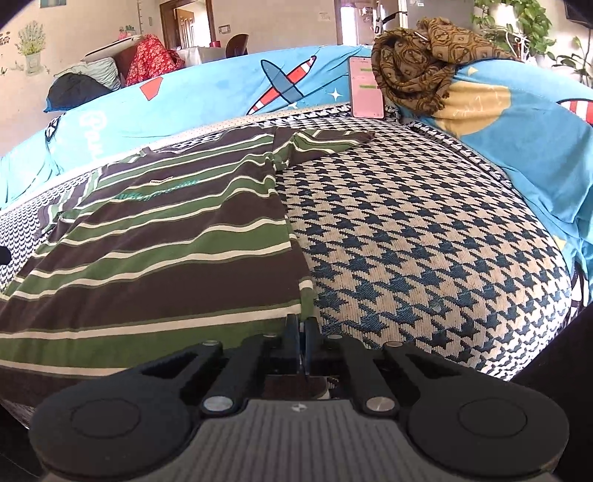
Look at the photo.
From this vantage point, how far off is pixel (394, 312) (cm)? Pixel (394, 312) sits about 17.2 centimeters away.
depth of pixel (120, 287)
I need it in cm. Pixel (120, 287) sits about 19.0 centimeters away.
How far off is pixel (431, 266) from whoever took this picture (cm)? 18.7 centimeters or so.
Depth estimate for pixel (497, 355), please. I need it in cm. That's 17.8 centimeters.
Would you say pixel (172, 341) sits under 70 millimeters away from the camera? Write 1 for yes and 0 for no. 0
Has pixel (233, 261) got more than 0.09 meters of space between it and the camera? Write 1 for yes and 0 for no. 1
